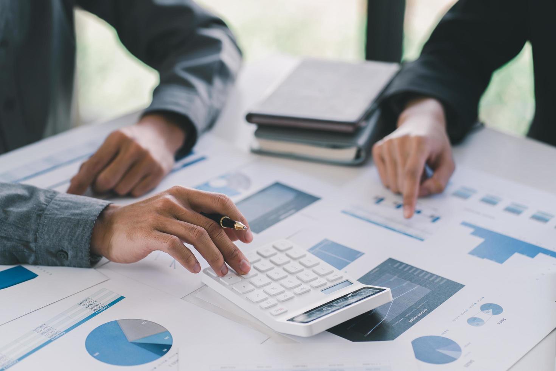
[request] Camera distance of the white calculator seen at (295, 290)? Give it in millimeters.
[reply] About 776 mm
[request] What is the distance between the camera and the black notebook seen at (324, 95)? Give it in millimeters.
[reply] About 1111 mm
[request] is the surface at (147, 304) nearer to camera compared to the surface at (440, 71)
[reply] Yes
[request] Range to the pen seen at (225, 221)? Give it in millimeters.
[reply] About 826 mm
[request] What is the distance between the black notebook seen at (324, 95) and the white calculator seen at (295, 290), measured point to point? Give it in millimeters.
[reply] About 401 mm
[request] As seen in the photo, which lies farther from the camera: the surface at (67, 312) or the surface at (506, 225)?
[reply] The surface at (506, 225)
